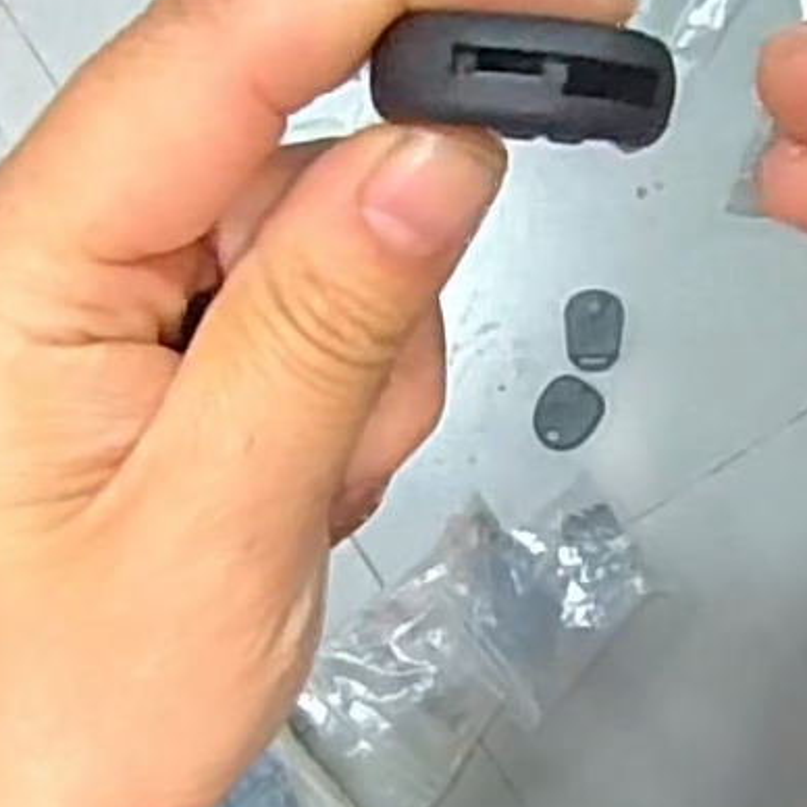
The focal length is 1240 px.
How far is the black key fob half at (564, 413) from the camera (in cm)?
64.0
